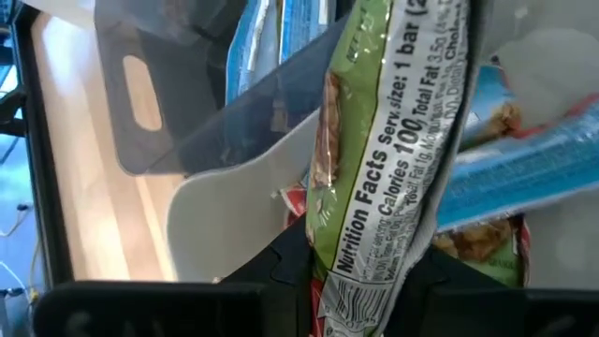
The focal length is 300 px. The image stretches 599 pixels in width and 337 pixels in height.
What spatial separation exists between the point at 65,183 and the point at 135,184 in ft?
0.488

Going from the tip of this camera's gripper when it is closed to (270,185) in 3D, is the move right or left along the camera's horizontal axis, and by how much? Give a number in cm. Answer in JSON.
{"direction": "left", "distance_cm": 2.7}

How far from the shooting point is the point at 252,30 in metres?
0.190

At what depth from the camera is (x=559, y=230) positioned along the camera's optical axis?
0.126 metres

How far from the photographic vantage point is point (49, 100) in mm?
423

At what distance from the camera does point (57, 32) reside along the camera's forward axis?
43.4cm

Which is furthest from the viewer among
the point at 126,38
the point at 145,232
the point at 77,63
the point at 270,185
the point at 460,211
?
the point at 77,63

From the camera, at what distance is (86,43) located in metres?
0.382

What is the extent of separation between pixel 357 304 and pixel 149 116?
0.289 m

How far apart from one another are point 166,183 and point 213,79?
10.1 centimetres

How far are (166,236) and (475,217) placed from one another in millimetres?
127

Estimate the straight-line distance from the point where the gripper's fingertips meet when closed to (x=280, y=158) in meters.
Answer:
0.051

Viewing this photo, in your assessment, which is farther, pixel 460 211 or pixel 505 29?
pixel 505 29

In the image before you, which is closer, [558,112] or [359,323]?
[359,323]

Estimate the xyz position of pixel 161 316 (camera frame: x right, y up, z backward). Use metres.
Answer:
(-0.017, -0.017, -0.036)

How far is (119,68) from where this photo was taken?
19.0 cm

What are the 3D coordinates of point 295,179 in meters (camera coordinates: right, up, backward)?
(-0.004, -0.004, -0.168)

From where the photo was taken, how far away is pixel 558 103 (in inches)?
5.08

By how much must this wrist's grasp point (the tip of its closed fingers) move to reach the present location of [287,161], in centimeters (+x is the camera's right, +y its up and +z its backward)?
(-1.7, 2.4, -4.2)

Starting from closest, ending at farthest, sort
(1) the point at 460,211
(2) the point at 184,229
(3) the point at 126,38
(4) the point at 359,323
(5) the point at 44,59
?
(4) the point at 359,323, (1) the point at 460,211, (2) the point at 184,229, (3) the point at 126,38, (5) the point at 44,59

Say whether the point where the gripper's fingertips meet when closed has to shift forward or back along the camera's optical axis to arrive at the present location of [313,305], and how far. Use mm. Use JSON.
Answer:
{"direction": "back", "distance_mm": 35}

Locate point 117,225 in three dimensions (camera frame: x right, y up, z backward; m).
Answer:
(-0.185, -0.054, -0.302)

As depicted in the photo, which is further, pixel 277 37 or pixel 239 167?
pixel 277 37

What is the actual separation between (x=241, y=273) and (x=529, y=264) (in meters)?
0.126

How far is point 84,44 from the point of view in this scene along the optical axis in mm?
385

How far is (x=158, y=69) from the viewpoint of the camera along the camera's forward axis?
0.218m

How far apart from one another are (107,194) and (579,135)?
1.223 feet
